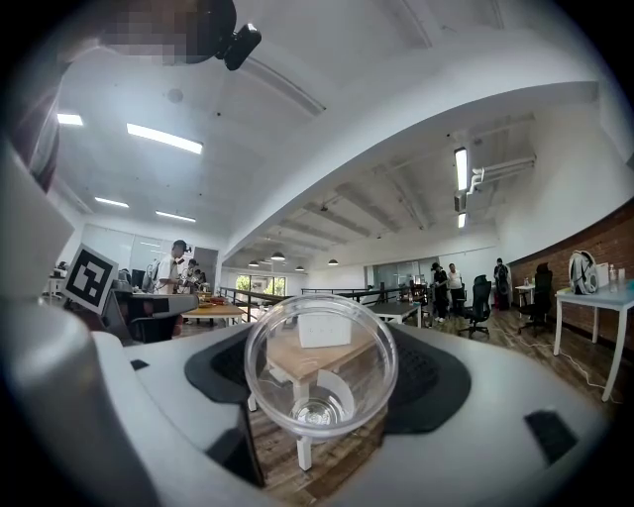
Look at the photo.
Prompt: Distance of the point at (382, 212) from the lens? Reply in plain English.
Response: Estimated at 4.89 m.

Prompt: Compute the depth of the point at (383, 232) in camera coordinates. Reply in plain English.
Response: About 6.47 m.

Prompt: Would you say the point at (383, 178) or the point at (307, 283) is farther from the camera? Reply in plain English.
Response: Probably the point at (307, 283).

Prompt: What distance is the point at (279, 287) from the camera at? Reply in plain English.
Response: 7.63 m or so.

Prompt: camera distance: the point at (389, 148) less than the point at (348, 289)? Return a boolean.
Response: True

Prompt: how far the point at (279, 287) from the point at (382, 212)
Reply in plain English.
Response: It comes to 6.03 m.

